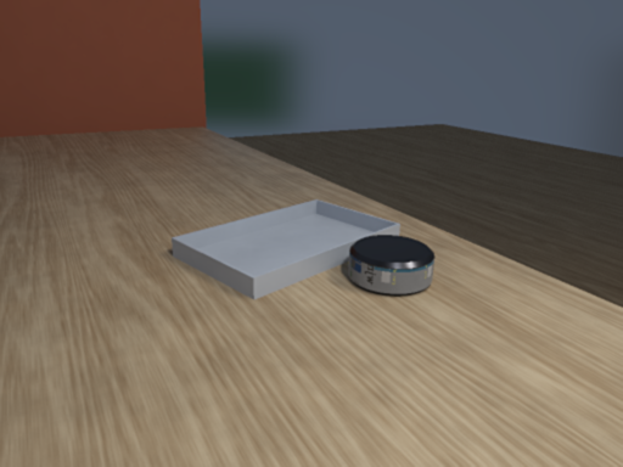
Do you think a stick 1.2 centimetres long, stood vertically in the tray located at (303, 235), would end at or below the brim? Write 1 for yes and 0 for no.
1
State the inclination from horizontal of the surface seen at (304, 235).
Approximately 0 deg.
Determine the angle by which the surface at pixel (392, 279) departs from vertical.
Approximately 0 deg.
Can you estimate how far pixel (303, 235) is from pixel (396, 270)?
Approximately 18.7 centimetres.
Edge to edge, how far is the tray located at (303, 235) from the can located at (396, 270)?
Approximately 1.7 centimetres.
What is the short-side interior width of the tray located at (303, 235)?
Approximately 13.8 centimetres.
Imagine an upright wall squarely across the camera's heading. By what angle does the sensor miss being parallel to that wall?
Approximately 20 deg.
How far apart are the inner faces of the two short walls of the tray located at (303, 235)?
Approximately 22.6 centimetres.
